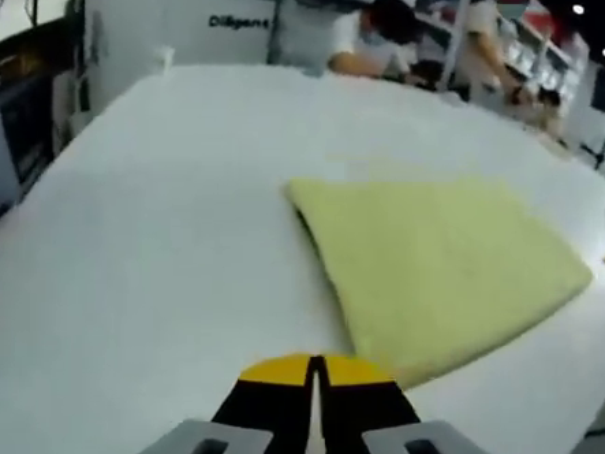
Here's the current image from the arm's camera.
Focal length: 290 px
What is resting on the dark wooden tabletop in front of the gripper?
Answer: The tabletop is actually white, not dark wood, and a piece of fabric is resting on it.
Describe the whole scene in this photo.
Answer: A pale yellow-green cloth lies on a large white table, with a black, yellow and grey gripper at the bottom edge of the view. In the blurry background, people are gathered at the far side near shelves, and a pale surface bears the word "Diligent".
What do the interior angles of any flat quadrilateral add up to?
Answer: 360 degrees
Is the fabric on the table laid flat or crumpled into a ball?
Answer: Laid flat
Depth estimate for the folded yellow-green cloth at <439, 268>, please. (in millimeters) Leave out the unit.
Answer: 234
